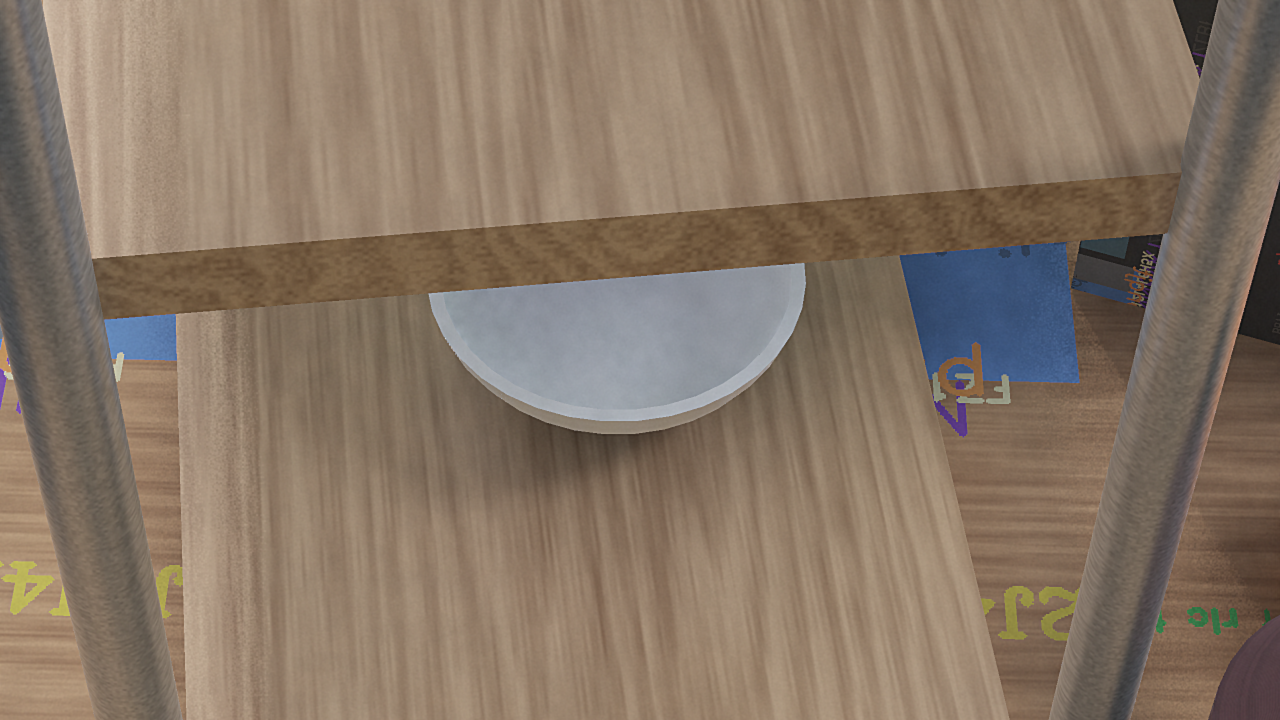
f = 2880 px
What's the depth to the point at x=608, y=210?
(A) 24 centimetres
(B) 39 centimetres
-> (B) 39 centimetres
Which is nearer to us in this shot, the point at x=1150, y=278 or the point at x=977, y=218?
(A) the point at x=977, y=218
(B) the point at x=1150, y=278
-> (A) the point at x=977, y=218
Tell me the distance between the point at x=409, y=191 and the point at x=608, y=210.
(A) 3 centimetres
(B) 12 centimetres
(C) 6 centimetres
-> (A) 3 centimetres
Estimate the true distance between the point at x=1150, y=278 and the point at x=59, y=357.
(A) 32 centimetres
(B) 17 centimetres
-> (A) 32 centimetres
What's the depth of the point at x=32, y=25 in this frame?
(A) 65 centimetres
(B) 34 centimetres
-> (B) 34 centimetres
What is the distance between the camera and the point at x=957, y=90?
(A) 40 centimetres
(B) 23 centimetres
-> (A) 40 centimetres
